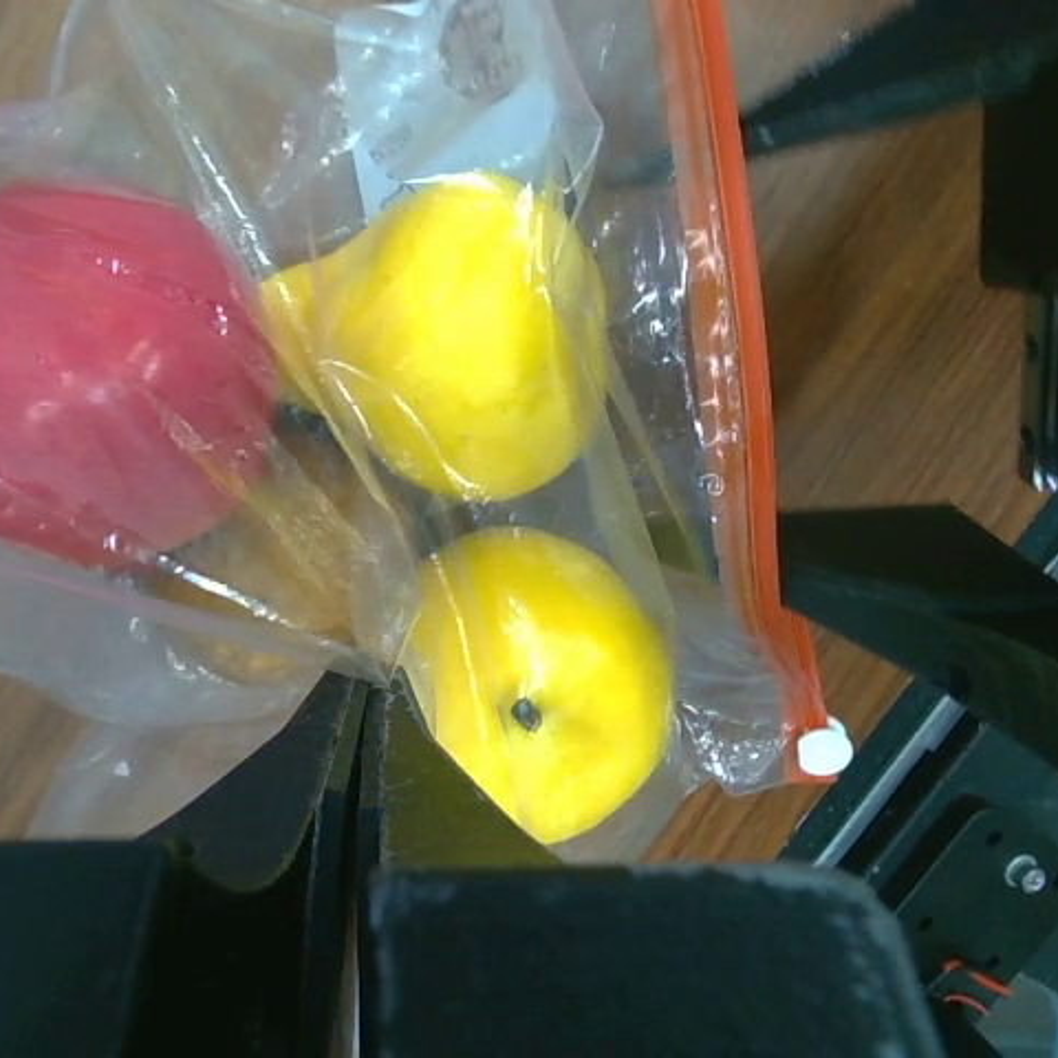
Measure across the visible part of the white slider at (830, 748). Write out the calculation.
True size ≈ 1.4 cm
Edges: (801, 766), (848, 737)
Size in pixels = √((848 − 801)² + (766 − 737)²) = 55 px
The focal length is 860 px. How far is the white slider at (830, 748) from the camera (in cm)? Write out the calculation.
Distance from the camera = focal length × true size / size in pixels = 860 × 1.4 / 55 = 21.9 cm
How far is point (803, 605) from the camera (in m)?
0.18
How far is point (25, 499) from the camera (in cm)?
19.6
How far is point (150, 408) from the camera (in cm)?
19.3
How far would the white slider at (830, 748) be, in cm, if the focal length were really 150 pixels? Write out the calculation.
Distance from the camera = focal length × true size / size in pixels = 150 × 1.4 / 55 = 3.8 cm
